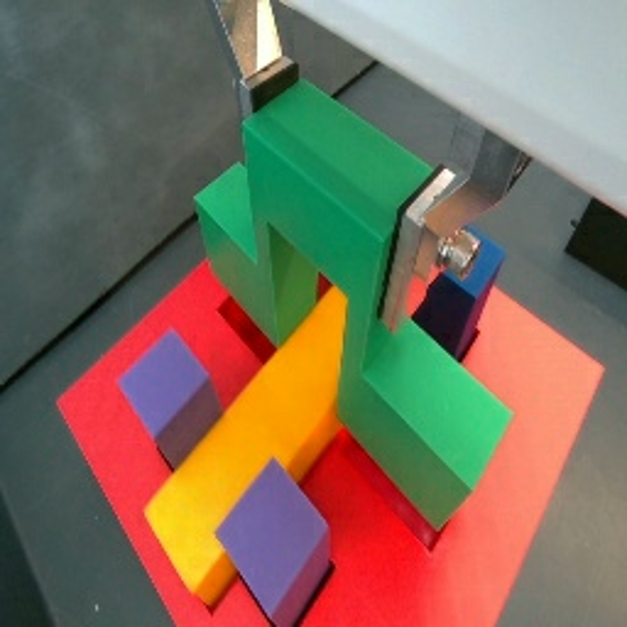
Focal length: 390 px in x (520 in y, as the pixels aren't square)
Depth reading at the point at (121,153), in centimeters? Return JSON.
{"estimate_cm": 33.4}
What distance separates the point at (182,415) from the camera, in centimeters? Return JSON.
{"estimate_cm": 16.4}
distance the point at (375,143) and the point at (177,211)
(Unit: centimeters) Return JSON.
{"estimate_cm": 27.3}
